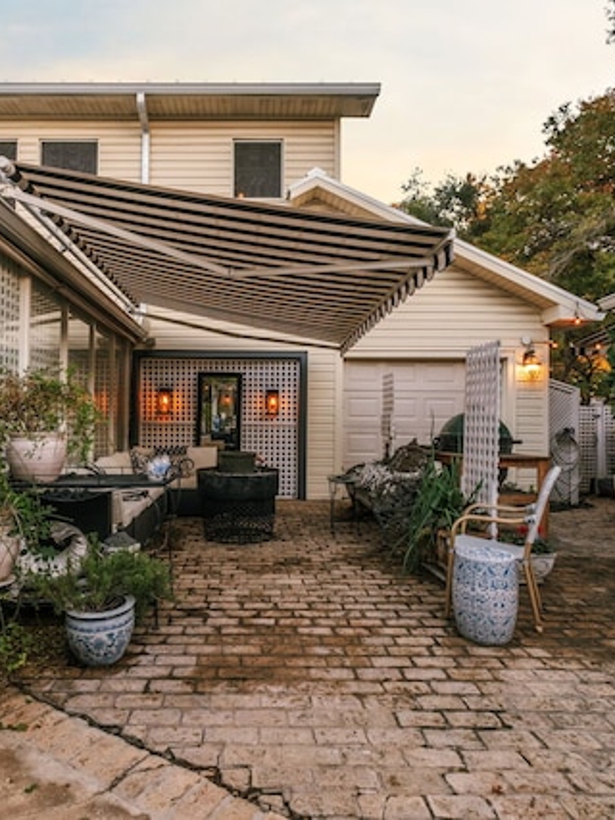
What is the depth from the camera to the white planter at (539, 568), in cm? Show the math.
Opposite edges: (523, 584), (557, 554)
Real size across the line of sight ≈ 35.9 cm
Size in the image = √((557 − 523)² + (584 − 554)²) = 45 px
Focal length ≈ 540 px
Distance from the camera = focal length × real size / size in the image = 540 × 35.9 / 45 = 430.8 cm
